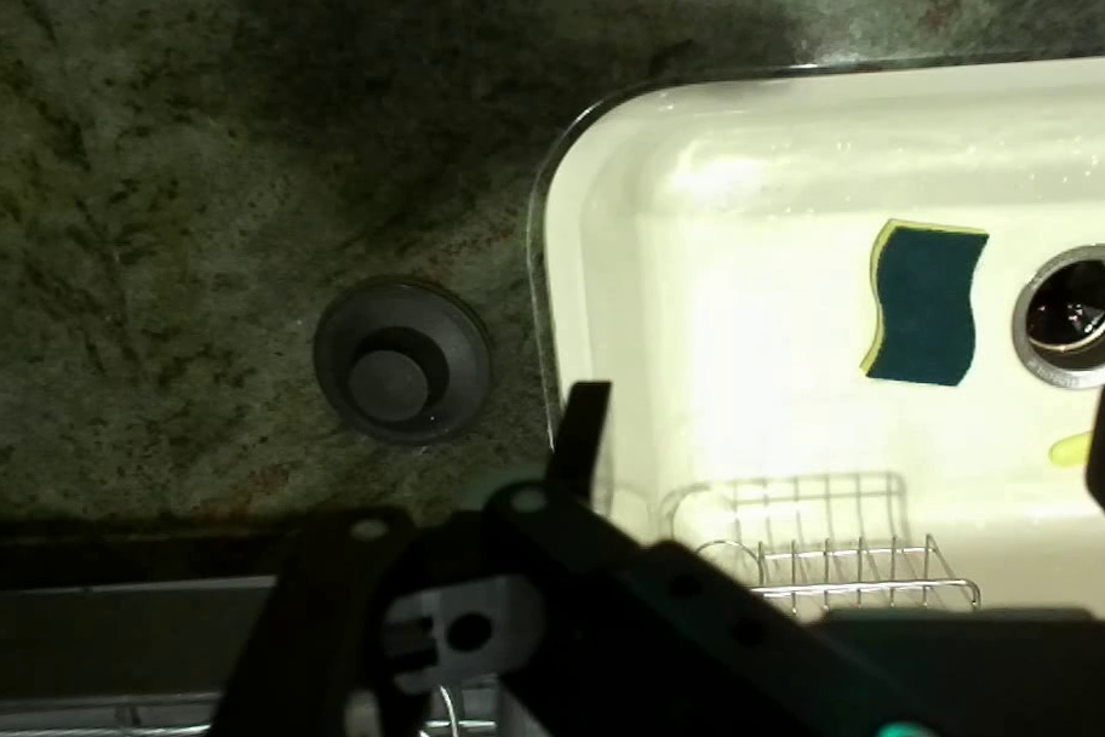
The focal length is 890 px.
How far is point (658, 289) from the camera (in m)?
0.63
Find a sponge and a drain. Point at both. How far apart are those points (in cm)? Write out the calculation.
Sponge: at (926, 307), depth: about 64.8 cm
Drain: at (1091, 316), depth: about 66.7 cm
Difference in the image plane: about 12.9 cm
Depth difference = 66.7 - 64.8 = 1.9 cm
Distance = sqrt(difference in the image plane^2 + depth difference^2) = sqrt(12.9^2 + 1.9^2) = 13.0 cm
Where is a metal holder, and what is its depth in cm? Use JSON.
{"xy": [856, 584], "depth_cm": 68.4}
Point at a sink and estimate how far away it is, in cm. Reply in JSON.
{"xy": [754, 307], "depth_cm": 64.5}
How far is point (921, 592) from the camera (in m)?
0.69
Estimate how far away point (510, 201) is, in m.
0.40
